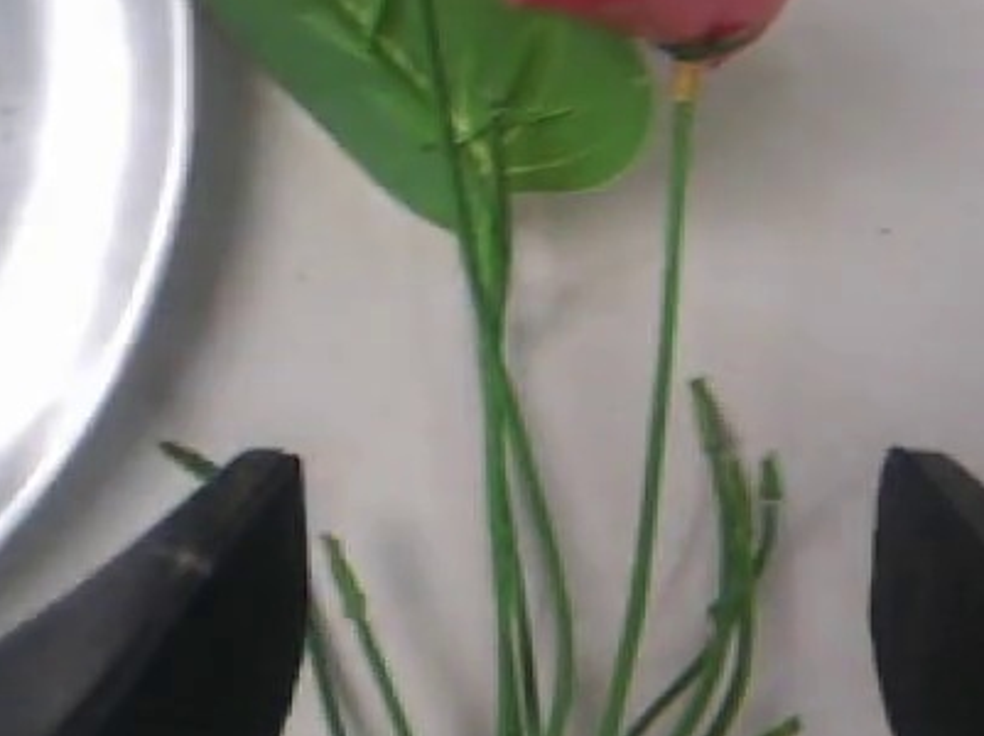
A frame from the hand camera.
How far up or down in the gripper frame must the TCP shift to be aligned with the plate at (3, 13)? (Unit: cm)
2.9 up
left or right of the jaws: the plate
left
